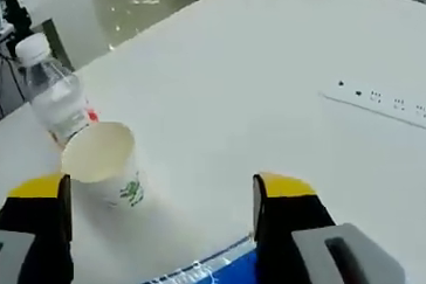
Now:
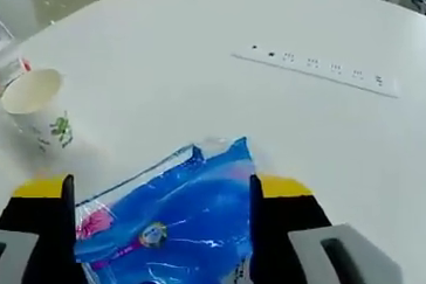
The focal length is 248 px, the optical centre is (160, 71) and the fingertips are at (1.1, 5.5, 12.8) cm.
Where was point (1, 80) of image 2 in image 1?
[62, 132]
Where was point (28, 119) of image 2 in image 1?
[94, 186]
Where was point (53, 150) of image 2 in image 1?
[120, 208]
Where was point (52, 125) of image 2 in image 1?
[121, 190]
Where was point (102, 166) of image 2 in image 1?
[175, 226]
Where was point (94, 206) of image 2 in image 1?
out of view
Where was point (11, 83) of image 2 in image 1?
[73, 136]
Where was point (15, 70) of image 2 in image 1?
[78, 122]
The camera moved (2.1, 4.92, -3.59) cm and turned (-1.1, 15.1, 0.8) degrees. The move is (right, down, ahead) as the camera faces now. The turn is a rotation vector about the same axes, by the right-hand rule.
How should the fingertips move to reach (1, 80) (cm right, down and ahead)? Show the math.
Same point in image 1: (62, 132)
Lens distortion: too large to triangulate
Depth ~ 23.1 cm
Right of the camera ~ -17.4 cm
Down from the camera ~ 0.9 cm
From the fingertips = (right, down, depth) - fingertips = (-17.4, 0.9, 23.1) - (1.1, 5.5, 12.8) = (-18.5, -4.6, 10.3) cm
If I closed now, would that point be between the fingertips? no
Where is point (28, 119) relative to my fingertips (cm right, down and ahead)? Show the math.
Same point in image 1: (94, 186)
Lens distortion: too large to triangulate
Depth ~ 20.5 cm
Right of the camera ~ -12.3 cm
Down from the camera ~ 4.5 cm
From the fingertips = (right, down, depth) - fingertips = (-12.3, 4.5, 20.5) - (1.1, 5.5, 12.8) = (-13.4, -1.0, 7.7) cm
If I closed now, would that point be between the fingertips? no
